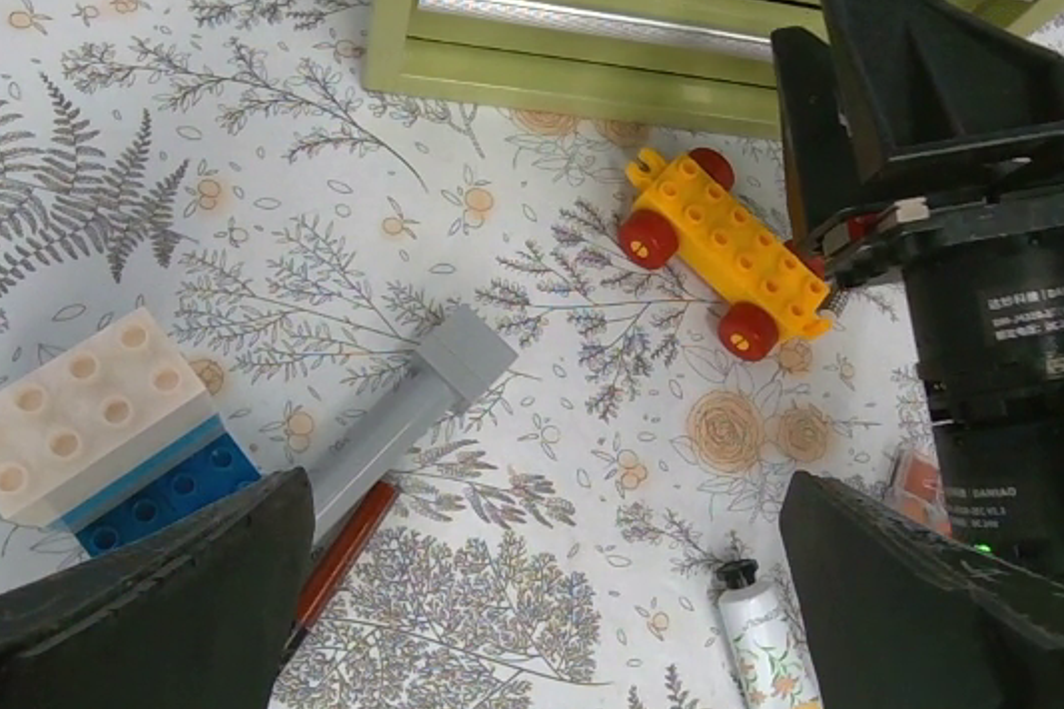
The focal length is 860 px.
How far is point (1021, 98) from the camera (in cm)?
25.8
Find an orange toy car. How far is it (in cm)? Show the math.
Position in the image: (691, 220)
Endpoints: (639, 161), (782, 338)
Size in pixels = sqrt((782 - 639)^2 + (338 - 161)^2) = 228 px
True size ≈ 10.7 cm
Distance = focal length * true size / size in pixels = 860 * 10.7 / 228 = 40.4 cm
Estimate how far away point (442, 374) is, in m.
0.342
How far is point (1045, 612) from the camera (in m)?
0.086
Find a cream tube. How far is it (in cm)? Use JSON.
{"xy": [779, 684], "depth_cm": 36.5}
